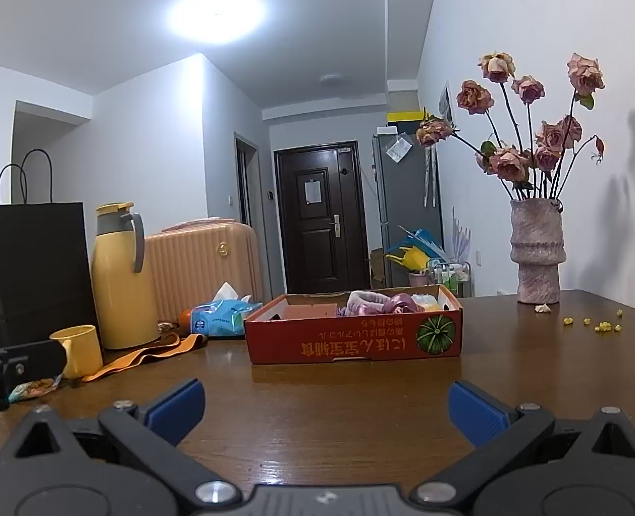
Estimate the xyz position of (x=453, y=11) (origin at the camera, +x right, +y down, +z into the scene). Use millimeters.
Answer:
(764, -1460, 1745)

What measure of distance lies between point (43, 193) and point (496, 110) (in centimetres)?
427.6

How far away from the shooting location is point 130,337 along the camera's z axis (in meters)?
0.71

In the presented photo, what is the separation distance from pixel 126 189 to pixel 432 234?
2834 mm

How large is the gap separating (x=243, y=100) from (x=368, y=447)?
4433 mm

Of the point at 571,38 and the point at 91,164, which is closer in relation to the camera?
the point at 571,38

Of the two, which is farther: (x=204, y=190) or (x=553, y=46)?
(x=204, y=190)

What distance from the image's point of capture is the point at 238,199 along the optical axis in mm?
3845

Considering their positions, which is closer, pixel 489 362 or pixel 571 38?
pixel 489 362

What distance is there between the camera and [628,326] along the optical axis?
1.610 ft

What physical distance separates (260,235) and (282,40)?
2.30 m

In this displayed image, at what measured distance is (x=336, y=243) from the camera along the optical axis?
5.10 metres

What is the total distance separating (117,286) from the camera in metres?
0.70

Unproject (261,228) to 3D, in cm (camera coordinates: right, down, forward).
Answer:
(-68.7, -36.5, 456.5)

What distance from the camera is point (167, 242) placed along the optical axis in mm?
861

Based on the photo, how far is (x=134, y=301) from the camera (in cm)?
71.7

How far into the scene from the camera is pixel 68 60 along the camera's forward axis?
93.95 inches
